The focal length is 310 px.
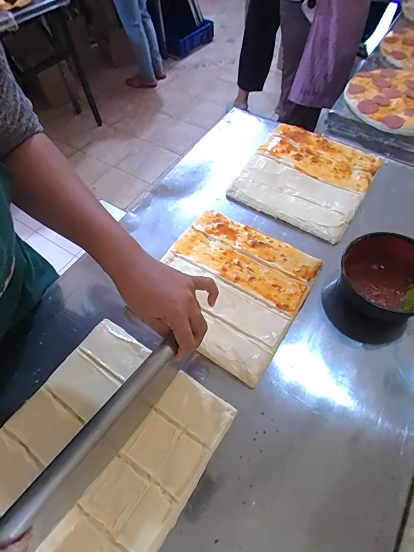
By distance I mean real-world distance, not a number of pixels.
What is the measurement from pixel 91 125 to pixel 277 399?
7.357 ft

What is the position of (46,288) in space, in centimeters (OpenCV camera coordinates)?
(-28.4, 2.2, 53.8)

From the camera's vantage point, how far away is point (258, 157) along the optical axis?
672mm

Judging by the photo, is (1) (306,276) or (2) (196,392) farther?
(1) (306,276)

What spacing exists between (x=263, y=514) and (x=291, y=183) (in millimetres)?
558

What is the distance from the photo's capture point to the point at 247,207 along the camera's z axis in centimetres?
63.3

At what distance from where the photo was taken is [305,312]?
51.2 cm

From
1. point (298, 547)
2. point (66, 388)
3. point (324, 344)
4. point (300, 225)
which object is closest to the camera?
point (298, 547)

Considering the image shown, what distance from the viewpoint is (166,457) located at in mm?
383

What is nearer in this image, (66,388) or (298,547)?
(298,547)

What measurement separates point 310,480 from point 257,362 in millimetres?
156

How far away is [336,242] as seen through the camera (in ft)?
1.872

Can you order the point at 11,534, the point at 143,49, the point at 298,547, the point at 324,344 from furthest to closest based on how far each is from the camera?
the point at 143,49, the point at 324,344, the point at 298,547, the point at 11,534

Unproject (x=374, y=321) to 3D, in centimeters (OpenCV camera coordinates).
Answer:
(26.1, 7.1, 47.4)

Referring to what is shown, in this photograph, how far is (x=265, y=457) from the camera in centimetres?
39.8

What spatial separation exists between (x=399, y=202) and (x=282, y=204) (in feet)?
0.806

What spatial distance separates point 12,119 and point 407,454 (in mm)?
606

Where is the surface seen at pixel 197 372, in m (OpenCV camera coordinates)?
(-0.014, 0.144, 0.456)

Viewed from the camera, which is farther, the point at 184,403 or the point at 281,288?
the point at 281,288

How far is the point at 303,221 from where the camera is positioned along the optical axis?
588 mm

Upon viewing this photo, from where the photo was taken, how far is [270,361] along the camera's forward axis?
1.470 ft

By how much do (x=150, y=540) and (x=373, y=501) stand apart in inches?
10.47

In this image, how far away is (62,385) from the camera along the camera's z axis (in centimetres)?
42.9
